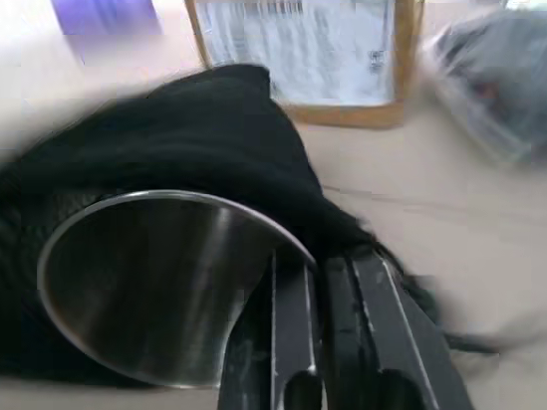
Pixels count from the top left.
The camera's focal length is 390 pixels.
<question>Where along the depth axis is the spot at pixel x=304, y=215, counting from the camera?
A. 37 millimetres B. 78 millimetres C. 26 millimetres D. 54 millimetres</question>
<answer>B.</answer>
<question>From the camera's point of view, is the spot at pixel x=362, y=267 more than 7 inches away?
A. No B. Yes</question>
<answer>A.</answer>
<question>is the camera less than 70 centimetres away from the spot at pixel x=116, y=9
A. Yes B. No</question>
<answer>A.</answer>
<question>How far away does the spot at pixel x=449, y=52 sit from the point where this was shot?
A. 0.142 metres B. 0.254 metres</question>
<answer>B.</answer>
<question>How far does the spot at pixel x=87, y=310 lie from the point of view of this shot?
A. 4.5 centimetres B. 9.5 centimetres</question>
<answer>B.</answer>
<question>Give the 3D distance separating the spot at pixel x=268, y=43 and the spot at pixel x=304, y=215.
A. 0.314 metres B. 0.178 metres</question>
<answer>B.</answer>
